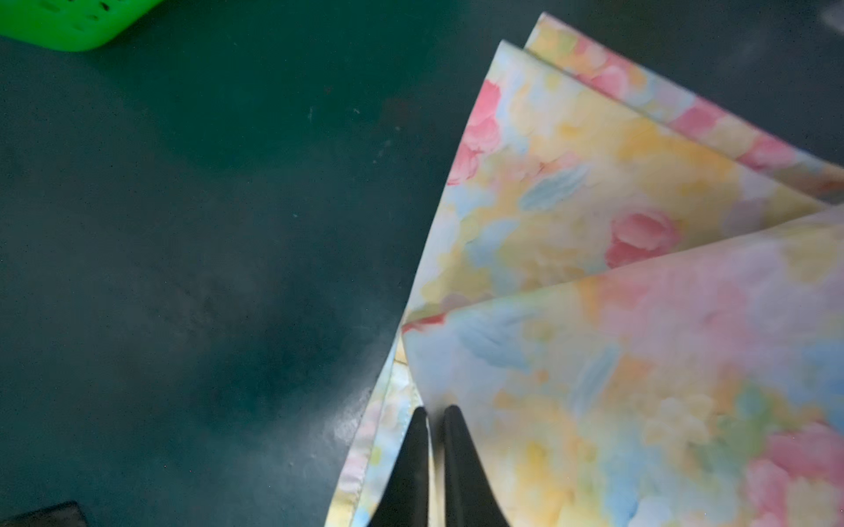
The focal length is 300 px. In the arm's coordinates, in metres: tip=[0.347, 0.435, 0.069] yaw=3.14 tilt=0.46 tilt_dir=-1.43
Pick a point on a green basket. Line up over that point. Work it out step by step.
Green basket: at (80, 23)
Where the gripper would land: (433, 367)
Offset right in the image ≈ -0.154 m
Offset up in the image ≈ 0.146 m
Image right, in the arm's axes = (cos(yaw), sin(yaw)) = (cos(3.14), sin(3.14)) = (-1.000, 0.002)
Image up, in the arm's axes = (-sin(yaw), cos(yaw)) = (-0.002, -1.000)
Move = offset right × image right + offset up × image up = -0.154 × (-1.000, 0.002) + 0.146 × (-0.002, -1.000) = (0.154, -0.146) m
Target = tip + move = (0.347, 0.435) + (0.154, -0.146) = (0.501, 0.289) m
Length of the move = √(0.154² + (-0.146)²) = 0.212 m
Lined up already (within 0.02 m)? 0.212 ≥ 0.02, so no
